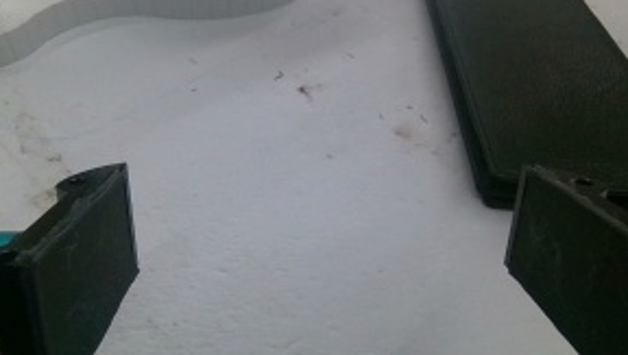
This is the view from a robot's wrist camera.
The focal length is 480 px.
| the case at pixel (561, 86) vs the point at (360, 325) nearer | the point at (360, 325) |
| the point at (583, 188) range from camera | 9 cm |
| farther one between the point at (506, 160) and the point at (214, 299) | the point at (506, 160) |
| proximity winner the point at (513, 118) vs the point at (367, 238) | the point at (367, 238) |
